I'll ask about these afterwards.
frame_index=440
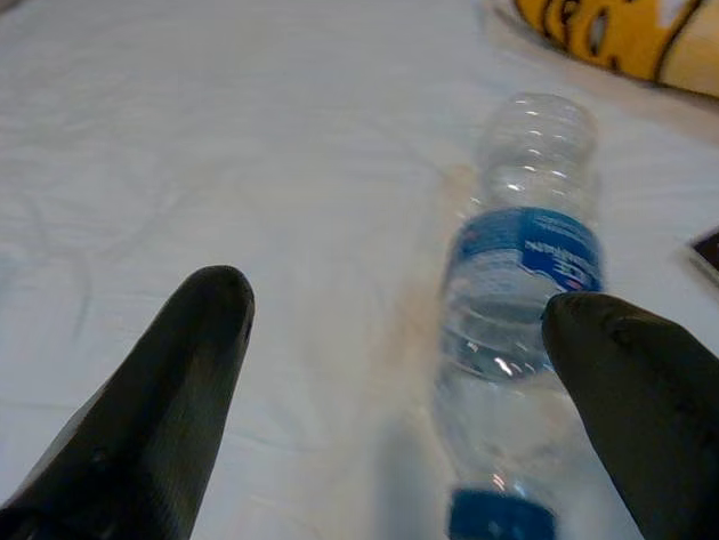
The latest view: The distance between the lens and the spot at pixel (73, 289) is 0.299 m.
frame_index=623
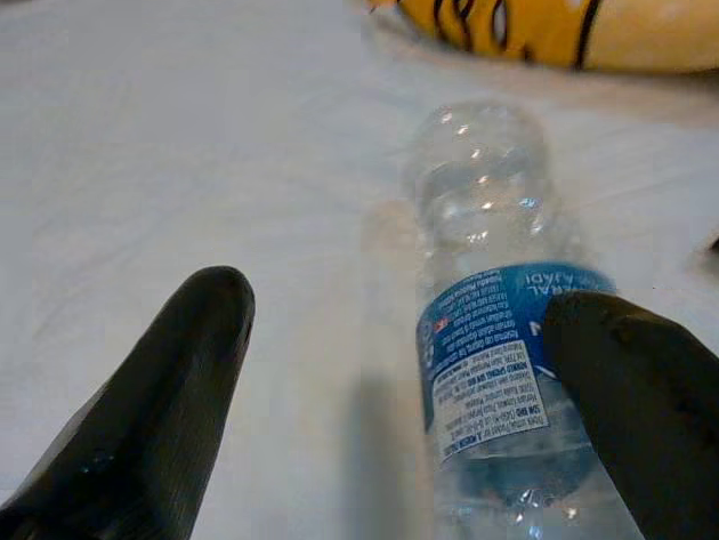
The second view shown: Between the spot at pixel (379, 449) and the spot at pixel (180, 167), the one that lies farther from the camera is the spot at pixel (180, 167).
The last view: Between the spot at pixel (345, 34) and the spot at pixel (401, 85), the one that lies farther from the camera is the spot at pixel (345, 34).
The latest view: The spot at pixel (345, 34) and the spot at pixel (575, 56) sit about 0.190 m from each other.
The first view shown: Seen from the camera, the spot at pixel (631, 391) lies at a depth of 0.073 m.
